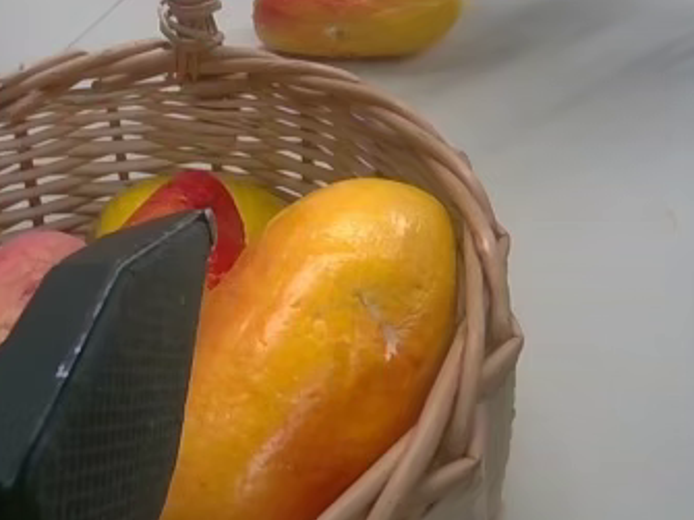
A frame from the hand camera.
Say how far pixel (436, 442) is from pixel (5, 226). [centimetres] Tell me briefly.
The direct distance between pixel (436, 442) and pixel (5, 226) works out to 17.7 cm.
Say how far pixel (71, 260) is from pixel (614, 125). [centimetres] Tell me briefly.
The direct distance between pixel (71, 260) and pixel (614, 125) works out to 34.9 cm.
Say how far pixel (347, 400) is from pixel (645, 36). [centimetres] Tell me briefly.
The direct distance between pixel (347, 400) and pixel (645, 36) works out to 35.4 cm.
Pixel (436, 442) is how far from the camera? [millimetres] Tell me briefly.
Measured from the camera, pixel (436, 442) is 160 mm away.
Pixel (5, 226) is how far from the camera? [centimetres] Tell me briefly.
The distance between the lens and pixel (5, 226) is 27.4 cm.
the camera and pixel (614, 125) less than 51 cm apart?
Yes.
